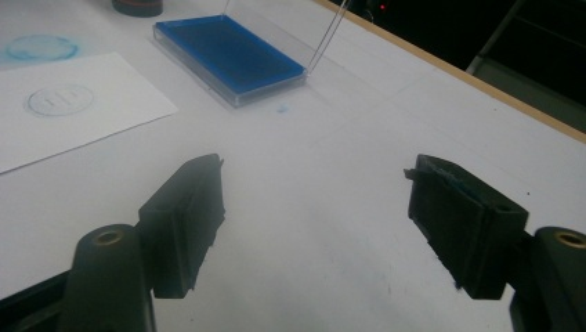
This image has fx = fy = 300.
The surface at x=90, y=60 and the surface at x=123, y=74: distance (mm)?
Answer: Looks like 34 millimeters.
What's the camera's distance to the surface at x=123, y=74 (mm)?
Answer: Depth: 252 millimeters.
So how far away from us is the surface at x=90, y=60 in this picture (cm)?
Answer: It's about 25.7 centimeters away.
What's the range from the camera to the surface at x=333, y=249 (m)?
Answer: Close to 0.178 meters.
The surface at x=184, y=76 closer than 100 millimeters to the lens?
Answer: No
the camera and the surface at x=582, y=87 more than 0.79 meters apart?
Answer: Yes
